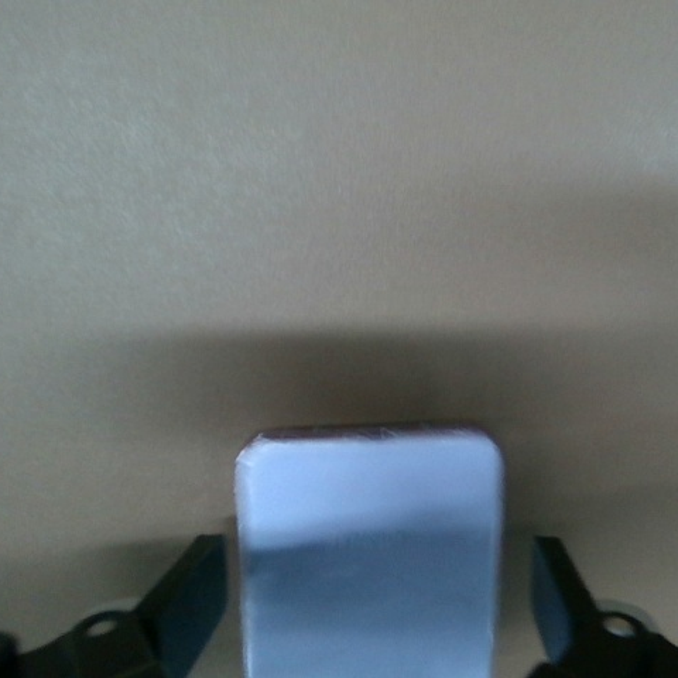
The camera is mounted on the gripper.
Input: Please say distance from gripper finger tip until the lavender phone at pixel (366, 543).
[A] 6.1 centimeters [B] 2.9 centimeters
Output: B
